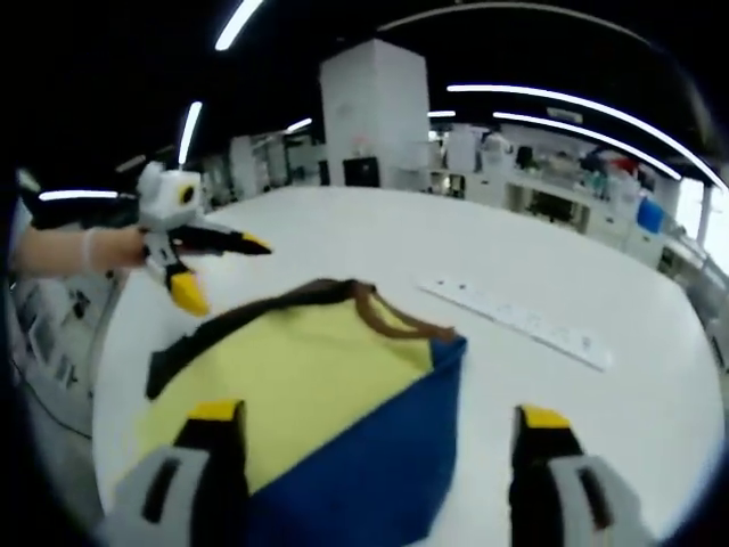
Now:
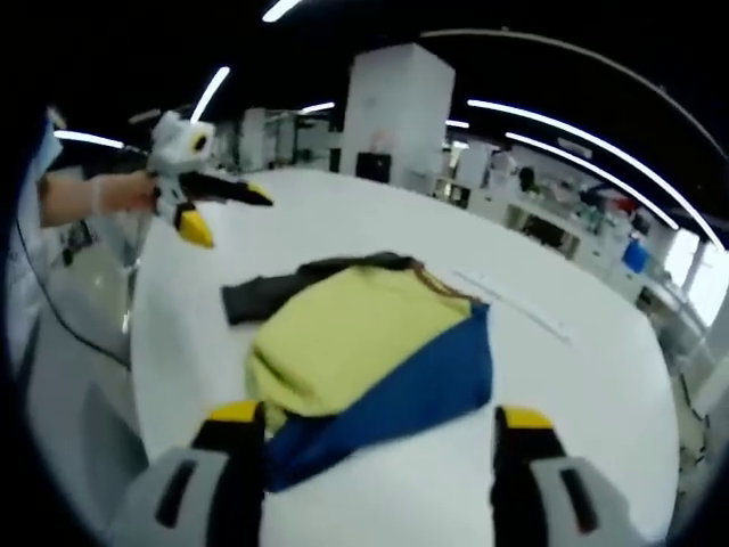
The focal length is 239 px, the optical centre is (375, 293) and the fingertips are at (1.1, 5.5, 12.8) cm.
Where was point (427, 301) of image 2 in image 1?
[369, 348]
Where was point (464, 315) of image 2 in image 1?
[421, 368]
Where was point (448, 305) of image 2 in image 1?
[398, 353]
